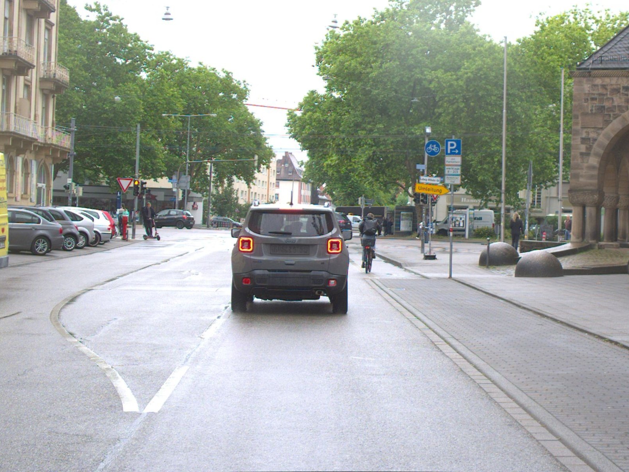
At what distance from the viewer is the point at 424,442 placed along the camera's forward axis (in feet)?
29.7

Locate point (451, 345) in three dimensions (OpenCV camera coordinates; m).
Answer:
(1.61, 1.27, 15.74)

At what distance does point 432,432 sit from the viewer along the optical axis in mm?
9418

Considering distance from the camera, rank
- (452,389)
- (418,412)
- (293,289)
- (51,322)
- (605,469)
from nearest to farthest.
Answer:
(605,469) → (418,412) → (452,389) → (51,322) → (293,289)

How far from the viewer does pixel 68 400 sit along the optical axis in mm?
10681

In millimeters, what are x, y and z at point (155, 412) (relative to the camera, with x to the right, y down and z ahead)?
(-1190, 1315, 10137)

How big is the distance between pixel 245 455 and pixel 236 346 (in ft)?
22.2

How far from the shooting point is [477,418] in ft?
33.2

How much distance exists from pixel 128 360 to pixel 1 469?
215 inches

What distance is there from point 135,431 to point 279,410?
1399mm

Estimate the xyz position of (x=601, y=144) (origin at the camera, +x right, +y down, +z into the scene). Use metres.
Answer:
(10.14, -3.23, 47.44)

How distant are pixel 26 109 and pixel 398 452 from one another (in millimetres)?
60462

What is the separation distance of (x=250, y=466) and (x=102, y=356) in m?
6.05

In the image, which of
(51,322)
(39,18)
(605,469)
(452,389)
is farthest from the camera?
(39,18)

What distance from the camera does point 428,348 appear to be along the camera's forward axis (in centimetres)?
1529

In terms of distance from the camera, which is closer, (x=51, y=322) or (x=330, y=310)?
(x=51, y=322)

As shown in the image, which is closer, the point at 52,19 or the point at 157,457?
the point at 157,457

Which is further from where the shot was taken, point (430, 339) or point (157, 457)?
point (430, 339)

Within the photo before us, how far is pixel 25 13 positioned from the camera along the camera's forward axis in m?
65.9

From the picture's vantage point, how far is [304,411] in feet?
33.6

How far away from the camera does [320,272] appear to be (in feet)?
64.8

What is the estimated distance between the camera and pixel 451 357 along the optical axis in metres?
14.3

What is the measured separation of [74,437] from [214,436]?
952 mm
